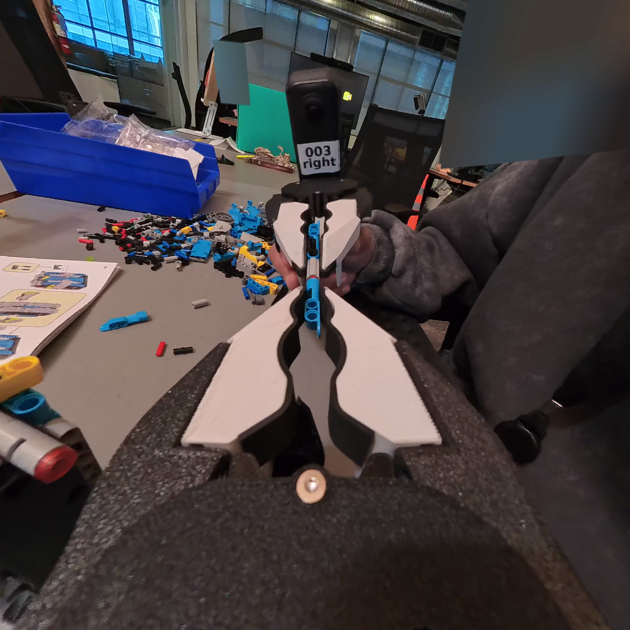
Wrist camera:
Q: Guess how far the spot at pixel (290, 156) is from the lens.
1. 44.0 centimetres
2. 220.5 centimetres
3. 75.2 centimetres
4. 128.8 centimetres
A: 4.
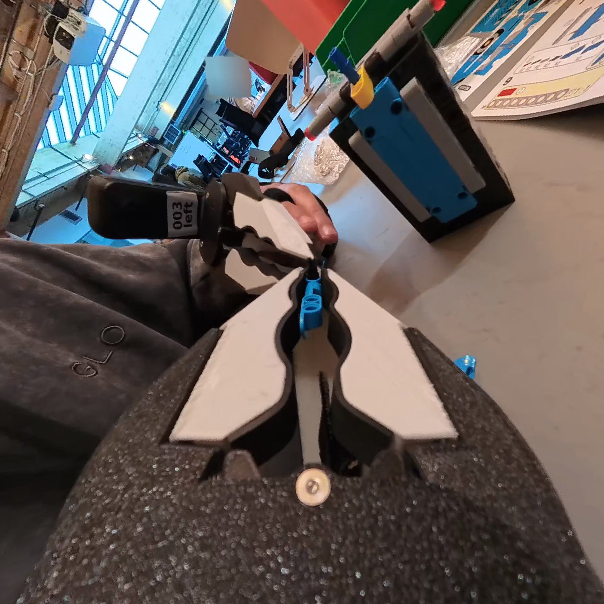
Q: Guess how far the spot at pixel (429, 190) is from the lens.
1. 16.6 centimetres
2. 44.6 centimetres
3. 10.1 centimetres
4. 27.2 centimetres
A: 1.
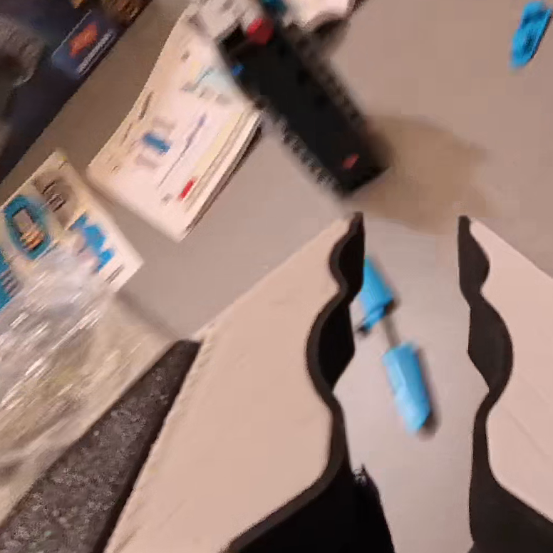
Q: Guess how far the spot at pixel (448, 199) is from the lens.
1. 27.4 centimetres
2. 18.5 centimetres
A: 1.
